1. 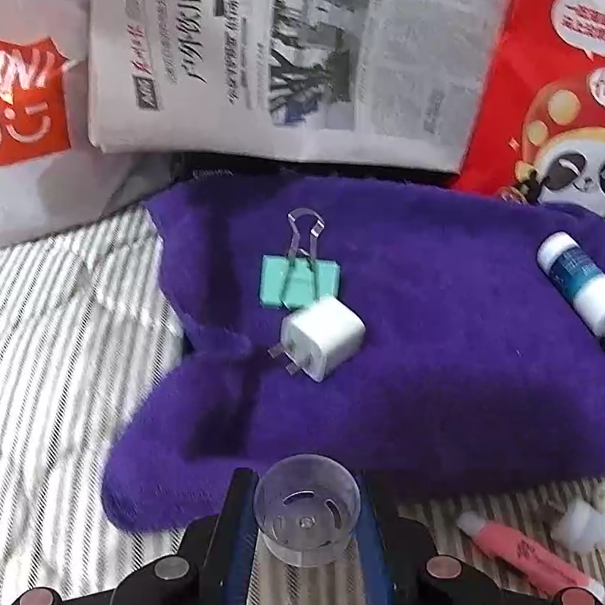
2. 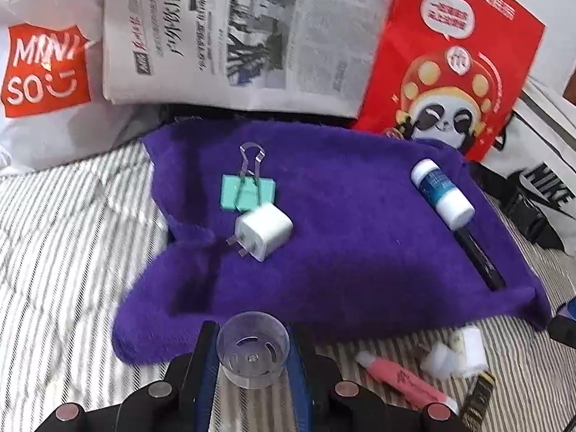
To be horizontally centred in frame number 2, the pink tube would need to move left.
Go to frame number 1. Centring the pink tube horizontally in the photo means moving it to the left.
